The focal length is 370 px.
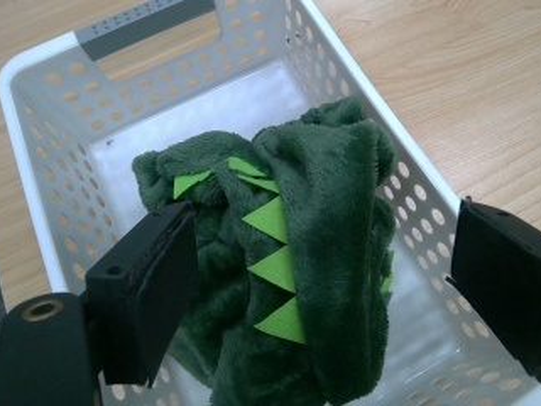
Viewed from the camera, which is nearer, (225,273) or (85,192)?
(225,273)

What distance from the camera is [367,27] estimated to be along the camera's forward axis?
0.286 metres

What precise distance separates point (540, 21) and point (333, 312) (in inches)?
12.04

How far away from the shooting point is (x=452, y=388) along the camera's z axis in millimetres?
174

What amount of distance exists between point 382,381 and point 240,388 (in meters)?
0.105

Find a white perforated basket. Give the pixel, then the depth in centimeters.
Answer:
(56, 109), 22.7 centimeters

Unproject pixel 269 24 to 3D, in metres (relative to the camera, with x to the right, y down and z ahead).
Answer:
(0.000, -0.119, 0.244)

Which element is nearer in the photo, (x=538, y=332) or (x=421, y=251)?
(x=538, y=332)

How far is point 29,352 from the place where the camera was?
0.177 ft

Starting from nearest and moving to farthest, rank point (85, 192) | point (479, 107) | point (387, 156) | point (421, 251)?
1. point (387, 156)
2. point (421, 251)
3. point (85, 192)
4. point (479, 107)

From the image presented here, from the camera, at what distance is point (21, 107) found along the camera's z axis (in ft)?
0.649

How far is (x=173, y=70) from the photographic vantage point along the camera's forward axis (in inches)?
9.60

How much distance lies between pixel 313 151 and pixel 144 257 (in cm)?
7.9

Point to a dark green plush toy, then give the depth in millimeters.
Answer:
(301, 254), 123 millimeters

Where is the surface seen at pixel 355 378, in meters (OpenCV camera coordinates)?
(0.029, 0.059, 0.122)

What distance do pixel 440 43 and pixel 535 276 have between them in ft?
0.859

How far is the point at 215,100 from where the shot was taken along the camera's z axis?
27.0 cm

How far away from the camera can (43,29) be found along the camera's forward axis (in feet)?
1.022

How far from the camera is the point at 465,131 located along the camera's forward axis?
9.84 inches
